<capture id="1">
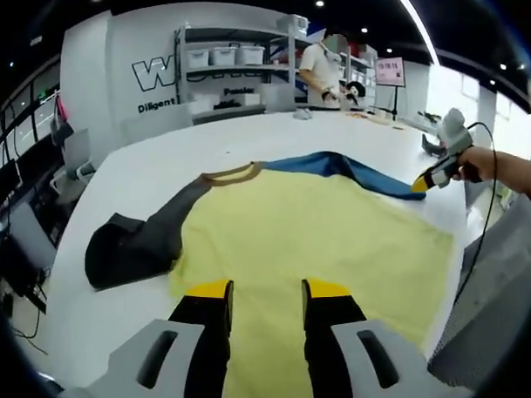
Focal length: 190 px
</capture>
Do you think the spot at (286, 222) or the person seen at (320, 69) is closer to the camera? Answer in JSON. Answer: {"value": "spot at (286, 222)"}
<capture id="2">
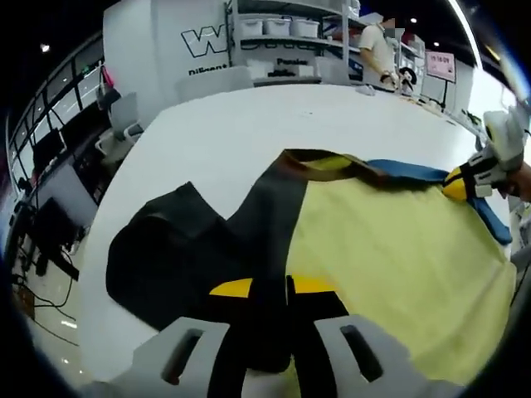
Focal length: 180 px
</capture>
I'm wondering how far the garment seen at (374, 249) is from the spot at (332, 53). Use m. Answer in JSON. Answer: {"value_m": 3.36}
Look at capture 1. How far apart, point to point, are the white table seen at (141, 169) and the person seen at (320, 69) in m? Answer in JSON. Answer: {"value_m": 1.62}
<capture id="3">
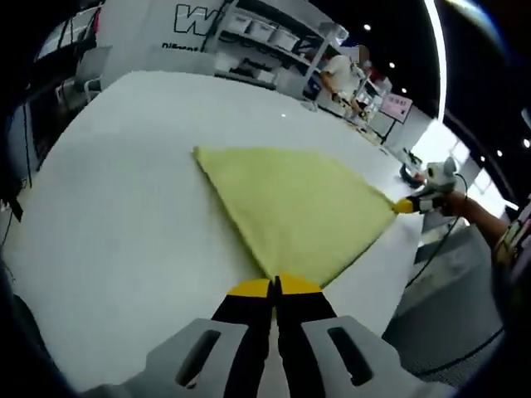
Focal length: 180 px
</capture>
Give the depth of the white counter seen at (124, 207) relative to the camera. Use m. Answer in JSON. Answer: {"value_m": 0.12}
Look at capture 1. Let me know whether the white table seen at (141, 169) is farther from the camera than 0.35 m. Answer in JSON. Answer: {"value": true}
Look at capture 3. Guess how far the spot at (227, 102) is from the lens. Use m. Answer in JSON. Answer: {"value_m": 0.45}
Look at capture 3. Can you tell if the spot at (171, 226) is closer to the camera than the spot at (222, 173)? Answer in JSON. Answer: {"value": true}
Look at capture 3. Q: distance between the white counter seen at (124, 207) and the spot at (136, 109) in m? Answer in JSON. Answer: {"value_m": 0.27}
